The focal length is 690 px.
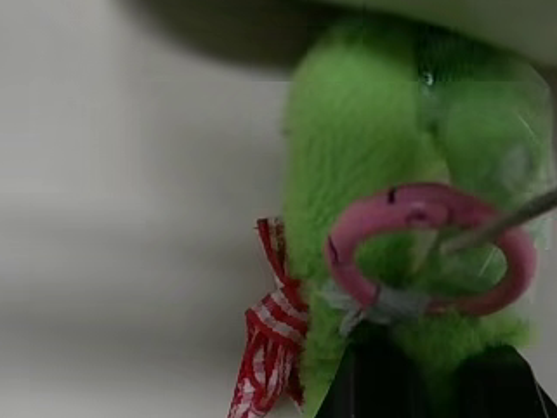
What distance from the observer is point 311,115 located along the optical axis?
0.088 metres

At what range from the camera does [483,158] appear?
0.271ft

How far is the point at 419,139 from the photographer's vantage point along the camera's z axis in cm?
8.5

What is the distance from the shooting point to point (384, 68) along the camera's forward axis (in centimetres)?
8.7

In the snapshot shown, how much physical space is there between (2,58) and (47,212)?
0.078 feet

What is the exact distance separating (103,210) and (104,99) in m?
0.017

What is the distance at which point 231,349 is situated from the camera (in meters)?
0.102

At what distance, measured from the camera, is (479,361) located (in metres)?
0.076

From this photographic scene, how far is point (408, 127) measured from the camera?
0.085m

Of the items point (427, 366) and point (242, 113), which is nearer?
point (427, 366)

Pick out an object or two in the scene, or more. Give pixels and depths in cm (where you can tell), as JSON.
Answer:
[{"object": "pink ring", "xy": [431, 247]}, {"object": "red-and-white bow", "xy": [269, 347], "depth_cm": 10.0}, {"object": "green plush keychain", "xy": [415, 104], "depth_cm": 8.6}]

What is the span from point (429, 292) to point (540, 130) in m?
0.025

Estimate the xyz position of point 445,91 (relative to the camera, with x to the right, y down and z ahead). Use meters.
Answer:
(0.021, -0.015, 0.087)

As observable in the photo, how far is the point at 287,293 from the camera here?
0.320 feet

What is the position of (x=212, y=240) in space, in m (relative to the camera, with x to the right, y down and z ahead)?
(-0.010, 0.005, 0.105)

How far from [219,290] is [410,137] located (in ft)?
0.124
